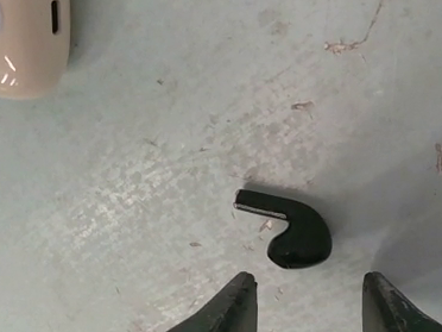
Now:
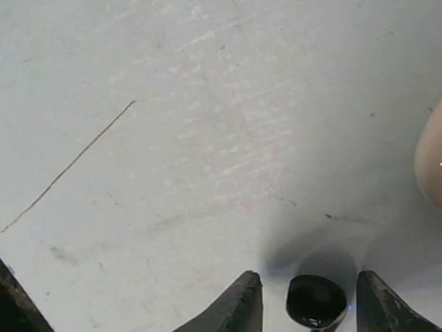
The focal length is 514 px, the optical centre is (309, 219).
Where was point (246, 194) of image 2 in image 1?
out of view
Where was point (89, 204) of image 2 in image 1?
out of view
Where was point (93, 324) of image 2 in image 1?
out of view
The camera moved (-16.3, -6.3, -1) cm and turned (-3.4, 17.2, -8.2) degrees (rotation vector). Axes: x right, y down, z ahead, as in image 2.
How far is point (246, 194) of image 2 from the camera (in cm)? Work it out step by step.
Same point in image 1: out of view, so can't triangulate
Estimated depth ≈ 14.3 cm
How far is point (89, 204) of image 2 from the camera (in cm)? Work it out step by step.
Same point in image 1: out of view, so can't triangulate
Estimated depth ≈ 15.2 cm
